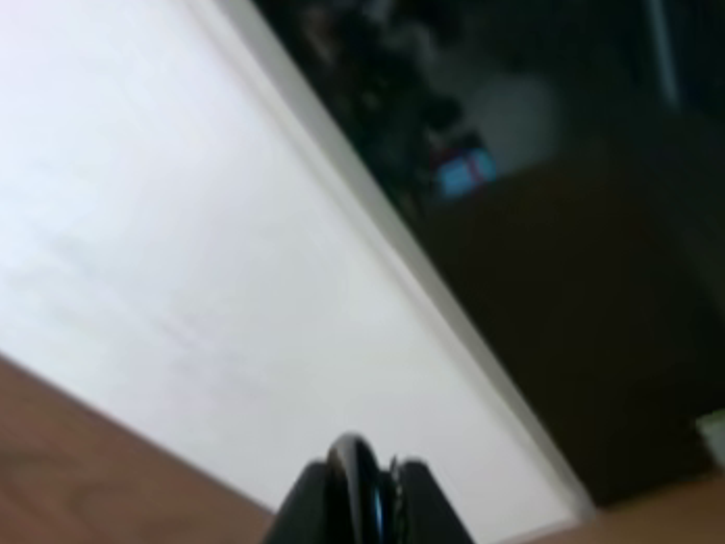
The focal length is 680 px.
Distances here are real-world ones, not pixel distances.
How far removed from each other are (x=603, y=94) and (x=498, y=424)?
18.26 inches

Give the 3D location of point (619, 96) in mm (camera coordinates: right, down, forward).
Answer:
(350, -239, 912)

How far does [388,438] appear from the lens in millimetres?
876

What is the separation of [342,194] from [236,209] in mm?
88

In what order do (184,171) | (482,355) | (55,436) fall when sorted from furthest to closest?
(482,355) > (55,436) > (184,171)

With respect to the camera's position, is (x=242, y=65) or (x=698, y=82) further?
(x=698, y=82)

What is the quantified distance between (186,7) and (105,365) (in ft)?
1.246

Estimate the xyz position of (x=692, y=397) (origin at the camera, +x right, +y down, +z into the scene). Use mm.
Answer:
(581, 220, 1188)

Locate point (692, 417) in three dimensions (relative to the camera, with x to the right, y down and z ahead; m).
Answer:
(0.593, 0.262, 1.212)

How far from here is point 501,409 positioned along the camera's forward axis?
2.887 ft

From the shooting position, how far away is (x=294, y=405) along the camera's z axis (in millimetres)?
782

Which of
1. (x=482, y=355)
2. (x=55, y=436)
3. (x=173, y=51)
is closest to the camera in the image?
(x=173, y=51)

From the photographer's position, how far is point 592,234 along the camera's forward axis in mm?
989

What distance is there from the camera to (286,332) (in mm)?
681

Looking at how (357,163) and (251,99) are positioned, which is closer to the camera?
(251,99)

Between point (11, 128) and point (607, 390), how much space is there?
0.991 metres

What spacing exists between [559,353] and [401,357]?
0.435 meters

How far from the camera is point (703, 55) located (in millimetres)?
911

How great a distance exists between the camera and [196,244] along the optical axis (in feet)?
1.884

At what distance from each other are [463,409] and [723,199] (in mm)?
530

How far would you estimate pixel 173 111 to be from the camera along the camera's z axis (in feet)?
1.574

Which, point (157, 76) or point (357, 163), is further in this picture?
point (357, 163)

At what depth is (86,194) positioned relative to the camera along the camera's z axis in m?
0.517
